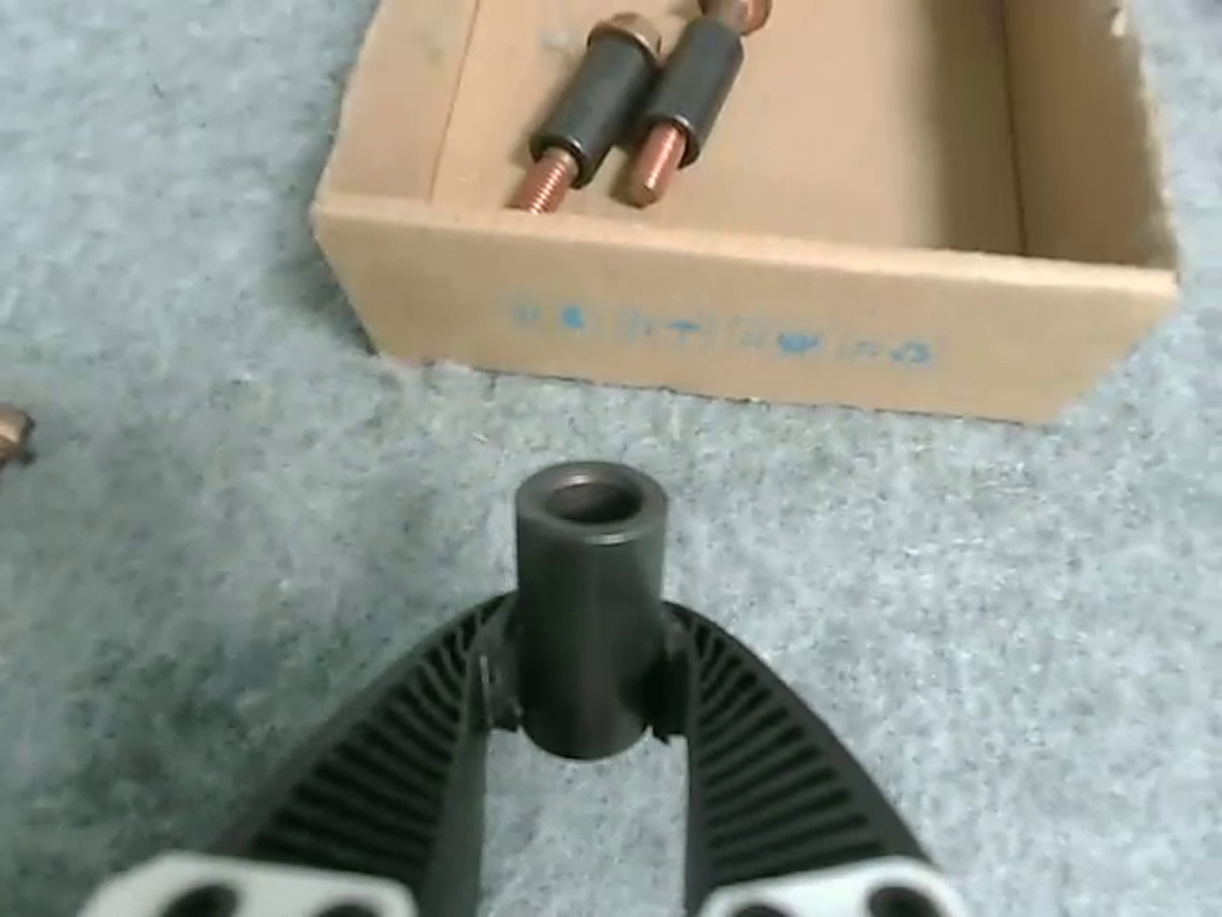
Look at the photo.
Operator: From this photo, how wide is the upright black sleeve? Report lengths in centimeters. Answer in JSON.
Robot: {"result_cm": 2.0}
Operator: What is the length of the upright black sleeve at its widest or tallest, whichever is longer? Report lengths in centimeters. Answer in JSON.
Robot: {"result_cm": 4.1}
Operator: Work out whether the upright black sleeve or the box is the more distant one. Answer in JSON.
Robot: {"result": "box"}
